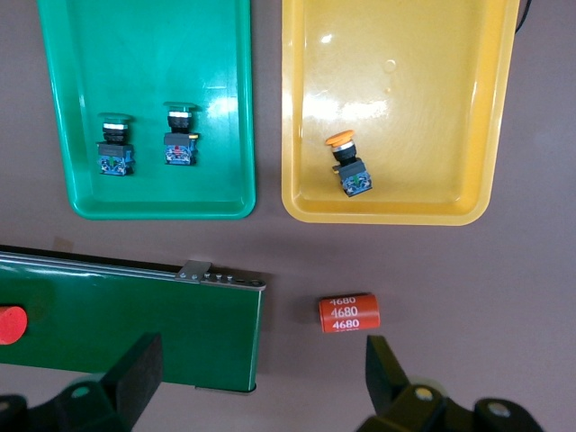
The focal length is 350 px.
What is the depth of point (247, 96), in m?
0.431
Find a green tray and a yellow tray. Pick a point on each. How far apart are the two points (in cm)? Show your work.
Green tray: pixel (122, 56), depth ≈ 44.2 cm
Yellow tray: pixel (409, 74), depth ≈ 43.2 cm
Offset in the image plane ≈ 36.4 cm
Depth offset = 44.2 − 43.2 = 1.0 cm
Distance = √(offset in the image plane² + depth offset²) = √(36.4² + 1.0²) = 36.4 cm
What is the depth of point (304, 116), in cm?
45.1
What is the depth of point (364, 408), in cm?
54.5
